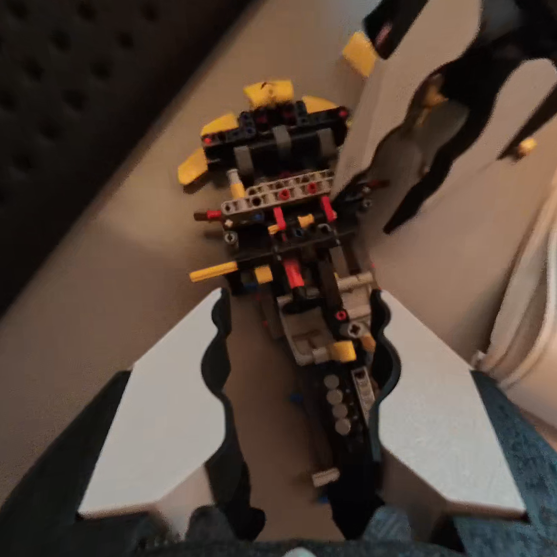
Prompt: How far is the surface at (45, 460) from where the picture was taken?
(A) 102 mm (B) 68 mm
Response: B

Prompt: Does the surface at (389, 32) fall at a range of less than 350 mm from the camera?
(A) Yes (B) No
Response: A

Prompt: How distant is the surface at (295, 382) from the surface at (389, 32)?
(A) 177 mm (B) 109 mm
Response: A

